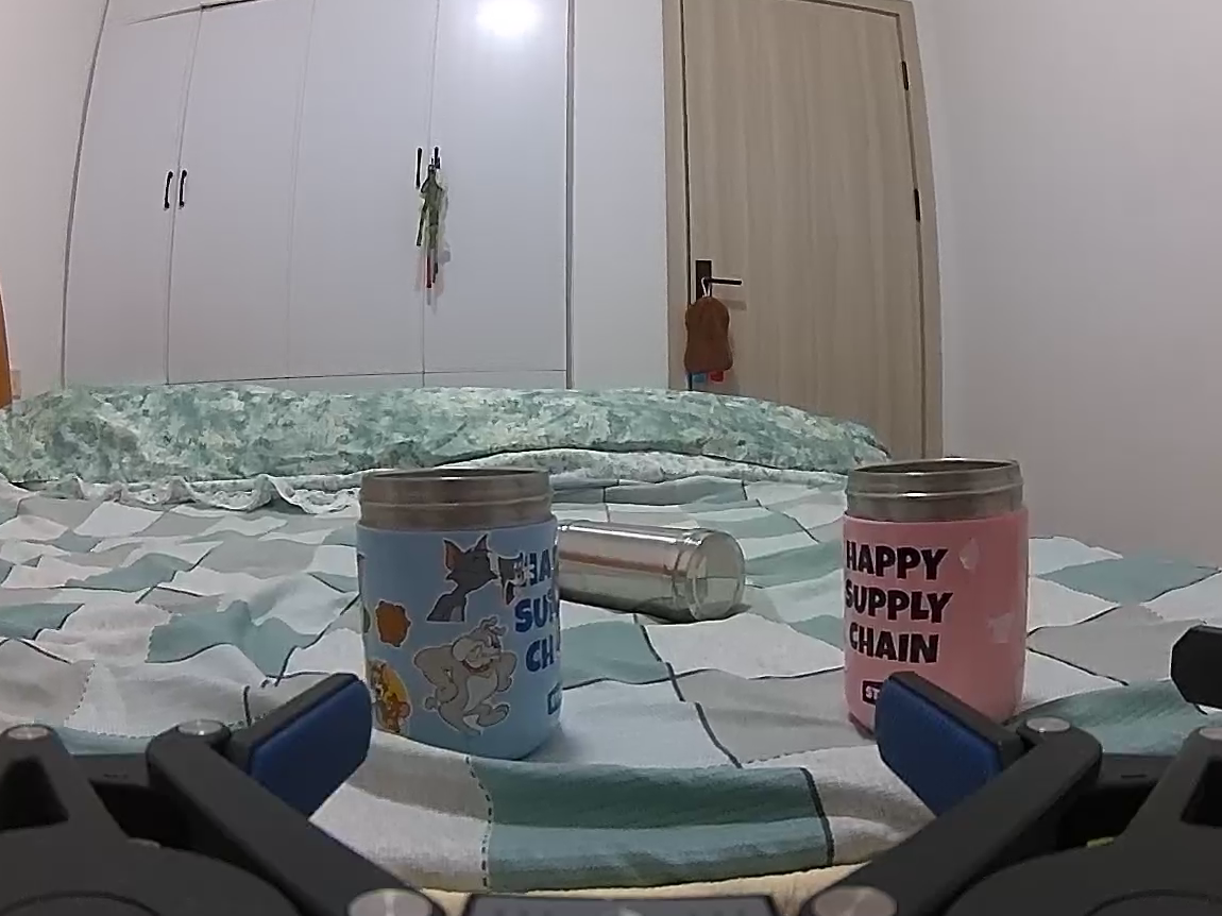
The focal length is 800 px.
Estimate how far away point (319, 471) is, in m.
1.138
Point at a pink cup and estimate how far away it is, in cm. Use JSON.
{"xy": [933, 535], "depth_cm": 28.9}
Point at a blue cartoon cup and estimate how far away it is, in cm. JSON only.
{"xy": [455, 548], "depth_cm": 28.2}
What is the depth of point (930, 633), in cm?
29.1
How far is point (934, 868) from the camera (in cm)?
6.6
